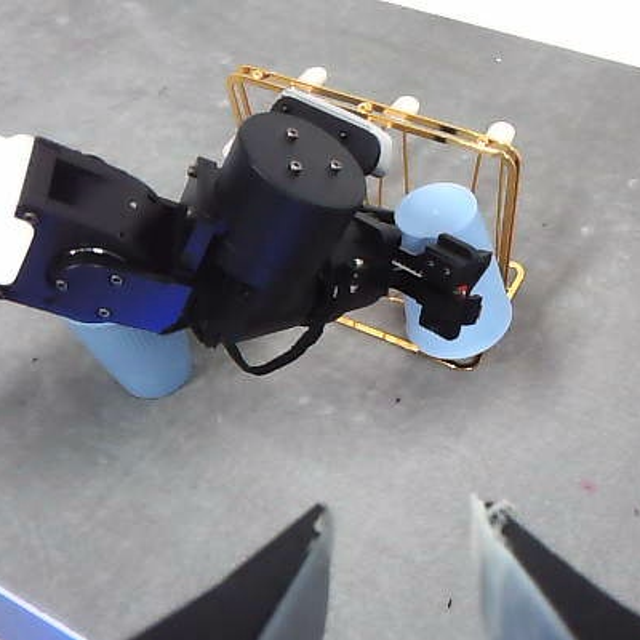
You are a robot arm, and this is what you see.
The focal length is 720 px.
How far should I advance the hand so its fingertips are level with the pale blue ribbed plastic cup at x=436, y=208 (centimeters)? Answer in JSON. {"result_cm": 36.8}
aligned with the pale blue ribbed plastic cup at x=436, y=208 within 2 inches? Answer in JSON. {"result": true}
